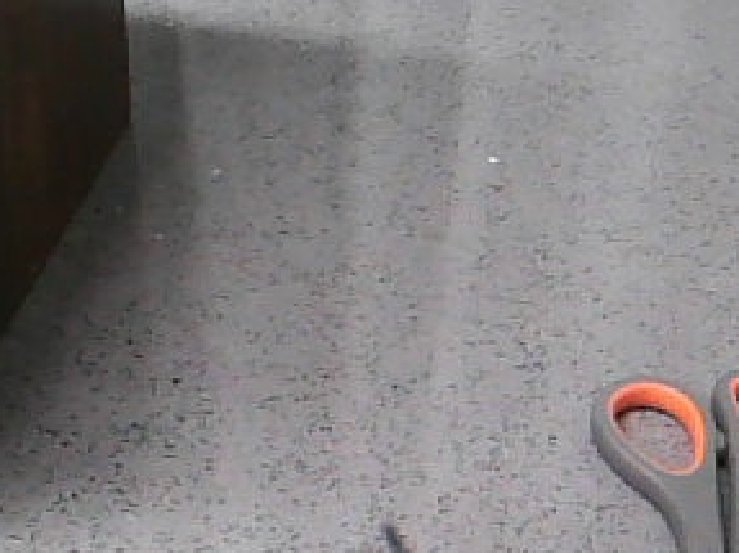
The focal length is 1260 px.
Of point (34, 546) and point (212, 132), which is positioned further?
point (212, 132)

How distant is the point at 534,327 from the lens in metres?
0.46

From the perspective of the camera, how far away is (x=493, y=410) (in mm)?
422

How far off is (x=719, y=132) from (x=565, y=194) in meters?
0.10

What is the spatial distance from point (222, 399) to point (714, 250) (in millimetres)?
211

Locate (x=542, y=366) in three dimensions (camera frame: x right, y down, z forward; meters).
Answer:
(0.061, 0.032, 0.441)

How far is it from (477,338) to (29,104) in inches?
6.78

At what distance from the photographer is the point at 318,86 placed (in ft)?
1.95

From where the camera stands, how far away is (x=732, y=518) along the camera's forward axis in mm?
375

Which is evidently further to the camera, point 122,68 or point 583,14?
point 583,14

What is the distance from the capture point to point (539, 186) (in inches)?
21.05

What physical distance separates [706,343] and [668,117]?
16.5cm

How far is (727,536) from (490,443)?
81 mm

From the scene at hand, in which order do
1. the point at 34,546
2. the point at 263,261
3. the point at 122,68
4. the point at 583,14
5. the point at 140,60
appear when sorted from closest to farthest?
the point at 34,546, the point at 263,261, the point at 122,68, the point at 140,60, the point at 583,14

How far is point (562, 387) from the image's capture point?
43.3 centimetres

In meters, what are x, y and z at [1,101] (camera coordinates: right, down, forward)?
(-0.115, -0.055, 0.407)

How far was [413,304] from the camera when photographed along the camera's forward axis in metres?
0.47

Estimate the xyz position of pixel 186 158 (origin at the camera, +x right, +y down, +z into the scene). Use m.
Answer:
(-0.076, -0.049, 0.536)

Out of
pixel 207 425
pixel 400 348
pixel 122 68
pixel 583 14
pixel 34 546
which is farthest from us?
pixel 583 14

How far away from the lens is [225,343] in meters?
0.44

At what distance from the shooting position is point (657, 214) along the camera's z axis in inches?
20.50

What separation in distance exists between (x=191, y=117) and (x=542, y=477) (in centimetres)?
25.1
